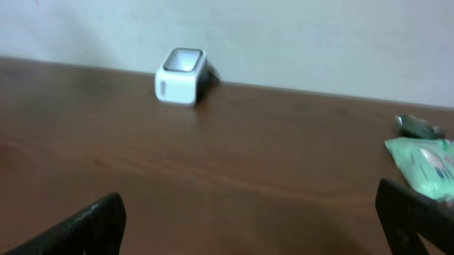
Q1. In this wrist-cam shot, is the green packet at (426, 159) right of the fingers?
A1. Yes.

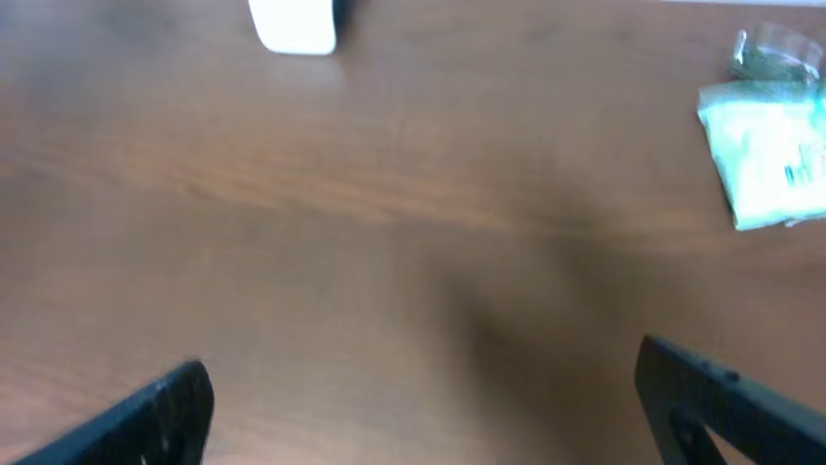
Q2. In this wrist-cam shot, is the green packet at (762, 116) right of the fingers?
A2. Yes.

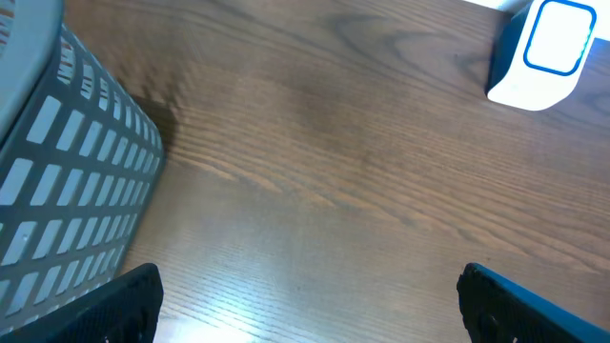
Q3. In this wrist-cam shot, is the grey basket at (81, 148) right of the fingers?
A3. No.

